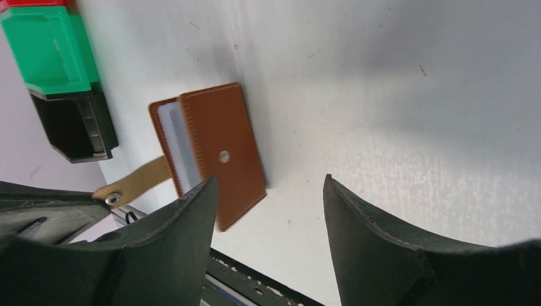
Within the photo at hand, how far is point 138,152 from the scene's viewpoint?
1.509 ft

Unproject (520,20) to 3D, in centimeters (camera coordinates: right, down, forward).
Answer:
(10.3, -5.5, 11.4)

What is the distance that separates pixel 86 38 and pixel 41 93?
0.118 meters

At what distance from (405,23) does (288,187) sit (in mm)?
150

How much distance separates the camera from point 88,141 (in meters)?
0.489

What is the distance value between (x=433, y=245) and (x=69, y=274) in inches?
2.92

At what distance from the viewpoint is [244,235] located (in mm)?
321

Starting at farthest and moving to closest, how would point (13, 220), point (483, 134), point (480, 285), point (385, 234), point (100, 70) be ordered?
point (100, 70) → point (13, 220) → point (483, 134) → point (385, 234) → point (480, 285)

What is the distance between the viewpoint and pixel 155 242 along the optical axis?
0.228ft

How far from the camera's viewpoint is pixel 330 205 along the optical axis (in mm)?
131

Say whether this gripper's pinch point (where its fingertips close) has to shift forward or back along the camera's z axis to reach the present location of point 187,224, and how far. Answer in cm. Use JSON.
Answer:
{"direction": "back", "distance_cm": 5.5}

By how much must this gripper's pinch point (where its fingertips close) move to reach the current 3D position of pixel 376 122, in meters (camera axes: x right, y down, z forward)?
(0.066, -0.036, 0.020)

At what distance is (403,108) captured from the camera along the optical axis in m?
0.156

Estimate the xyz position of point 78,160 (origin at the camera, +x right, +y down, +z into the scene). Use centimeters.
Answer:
(-34.0, 1.4, 47.7)

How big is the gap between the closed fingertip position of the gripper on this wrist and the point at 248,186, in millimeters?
92

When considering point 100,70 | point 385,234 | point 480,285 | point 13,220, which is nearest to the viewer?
point 480,285

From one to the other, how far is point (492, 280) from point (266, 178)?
0.725 feet

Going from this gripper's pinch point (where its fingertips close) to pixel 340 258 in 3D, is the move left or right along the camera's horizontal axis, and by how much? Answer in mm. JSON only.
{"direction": "right", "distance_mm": 29}

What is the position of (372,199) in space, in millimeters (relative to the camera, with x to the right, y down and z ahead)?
(69, 32, 190)

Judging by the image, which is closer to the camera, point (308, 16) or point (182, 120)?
point (308, 16)

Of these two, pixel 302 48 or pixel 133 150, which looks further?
pixel 133 150

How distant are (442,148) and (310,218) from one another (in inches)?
4.82

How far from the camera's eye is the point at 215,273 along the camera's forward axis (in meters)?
0.413

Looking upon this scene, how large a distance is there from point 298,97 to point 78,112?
48.0 cm

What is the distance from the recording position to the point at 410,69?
147 mm

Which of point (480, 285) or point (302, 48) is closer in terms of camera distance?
point (480, 285)

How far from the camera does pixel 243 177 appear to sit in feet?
0.767
